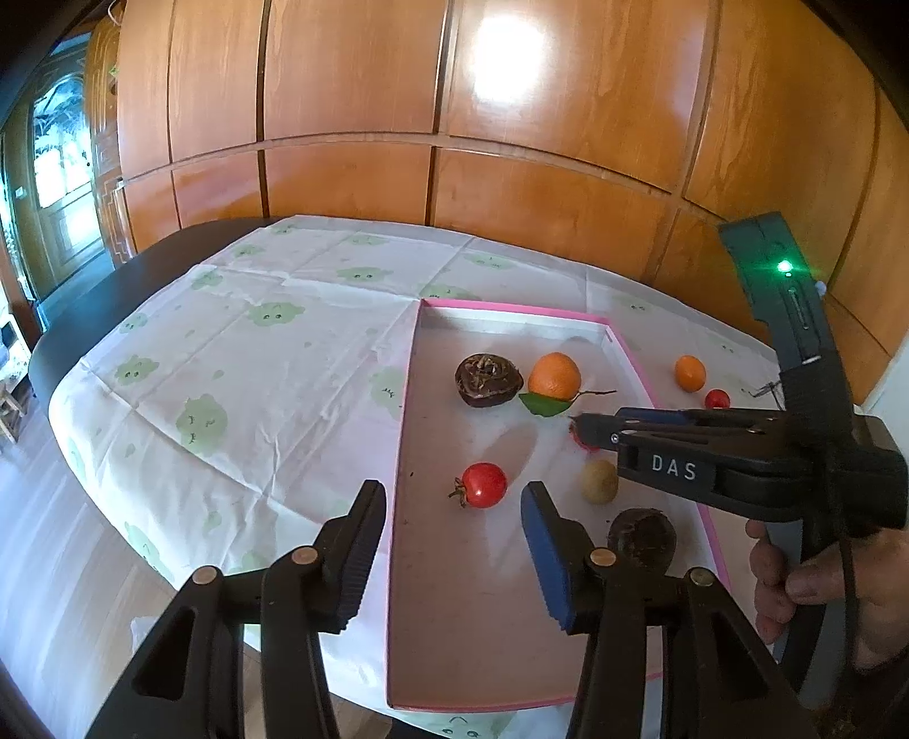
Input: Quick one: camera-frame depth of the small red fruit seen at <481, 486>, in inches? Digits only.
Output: 7.3
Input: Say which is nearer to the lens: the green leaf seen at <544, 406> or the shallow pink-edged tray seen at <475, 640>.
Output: shallow pink-edged tray
